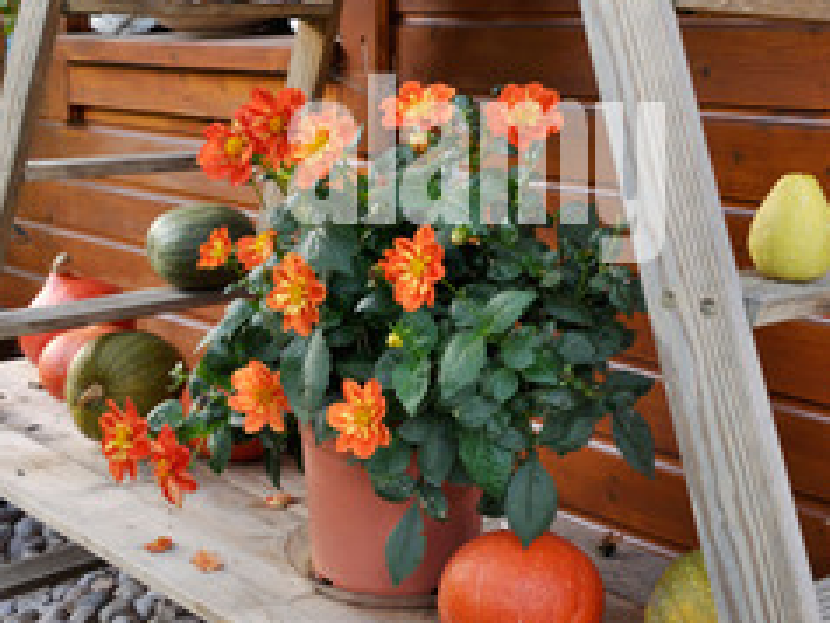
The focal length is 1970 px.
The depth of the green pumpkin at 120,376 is 3.10 m.
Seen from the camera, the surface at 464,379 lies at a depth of 2.20 m.
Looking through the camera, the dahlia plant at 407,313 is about 2.30 m away.
